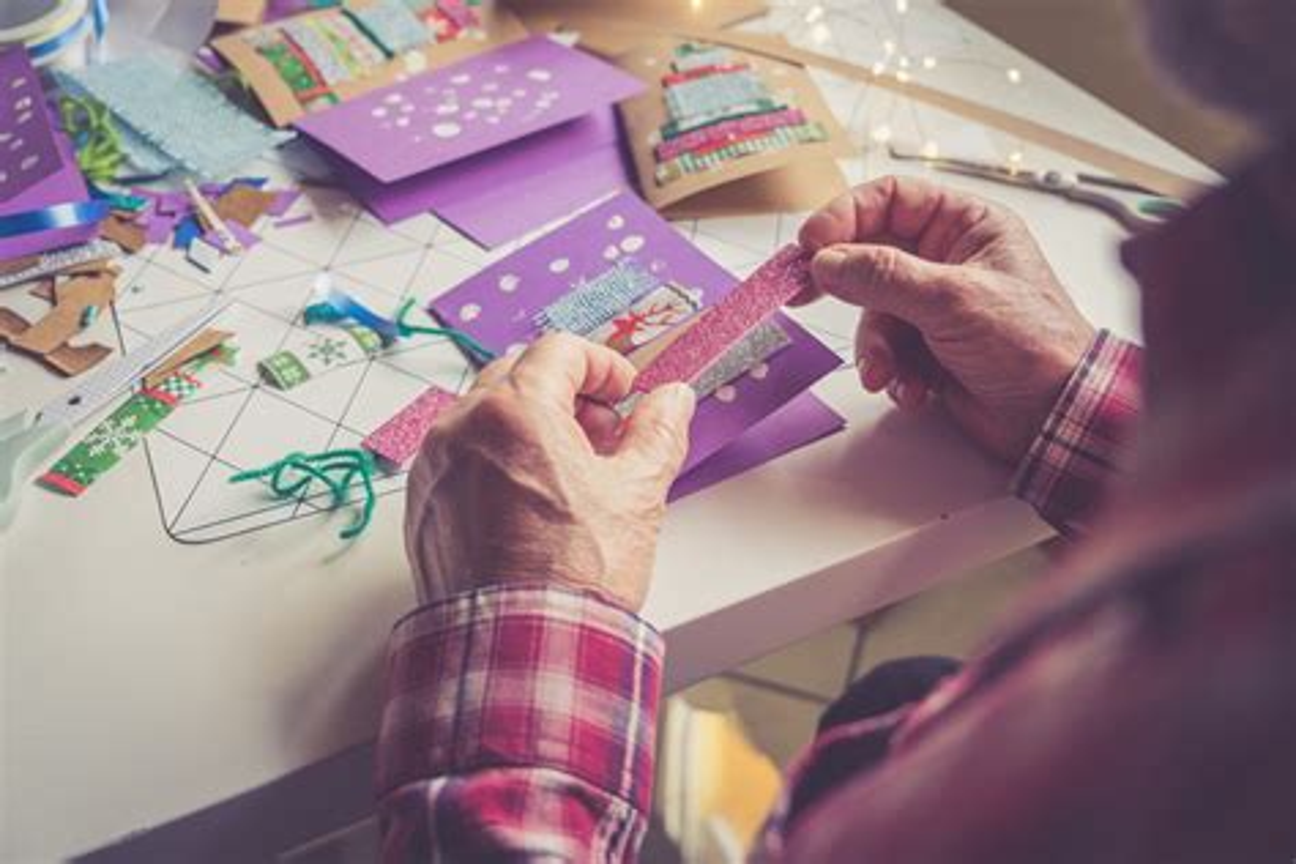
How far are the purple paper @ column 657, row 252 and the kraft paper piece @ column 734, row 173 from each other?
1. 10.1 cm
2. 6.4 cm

2

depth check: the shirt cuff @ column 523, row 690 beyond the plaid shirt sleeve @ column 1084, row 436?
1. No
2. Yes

1

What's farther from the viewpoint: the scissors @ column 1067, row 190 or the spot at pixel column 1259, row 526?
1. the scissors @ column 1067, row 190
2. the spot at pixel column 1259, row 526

1

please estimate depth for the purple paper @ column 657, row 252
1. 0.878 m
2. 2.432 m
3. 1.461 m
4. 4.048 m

1

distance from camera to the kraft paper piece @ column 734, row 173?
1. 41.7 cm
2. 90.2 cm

2

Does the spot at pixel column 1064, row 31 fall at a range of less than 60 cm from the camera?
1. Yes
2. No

2

